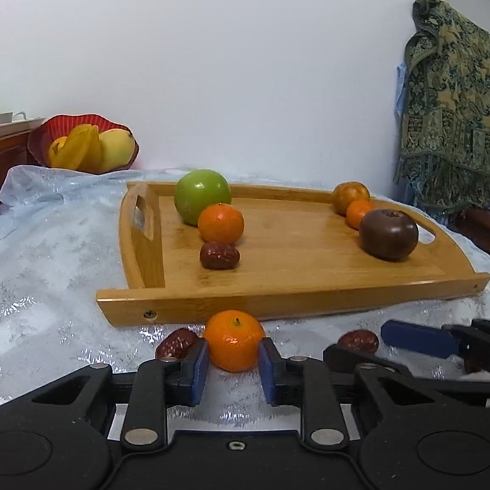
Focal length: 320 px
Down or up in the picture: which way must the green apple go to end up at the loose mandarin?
down
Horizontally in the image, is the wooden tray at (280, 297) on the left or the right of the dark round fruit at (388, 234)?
left
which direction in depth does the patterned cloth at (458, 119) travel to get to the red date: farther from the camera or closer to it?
closer
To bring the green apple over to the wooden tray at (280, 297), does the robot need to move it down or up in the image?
down
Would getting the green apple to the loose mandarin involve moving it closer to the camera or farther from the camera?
closer
